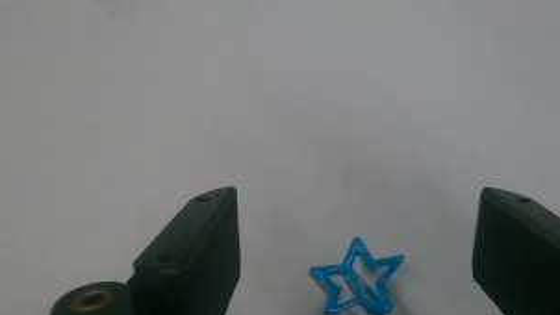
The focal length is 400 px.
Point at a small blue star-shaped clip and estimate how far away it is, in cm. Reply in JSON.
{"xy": [373, 299], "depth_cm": 13.1}
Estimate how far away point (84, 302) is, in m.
0.064
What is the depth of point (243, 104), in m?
0.171
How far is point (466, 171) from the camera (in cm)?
15.6
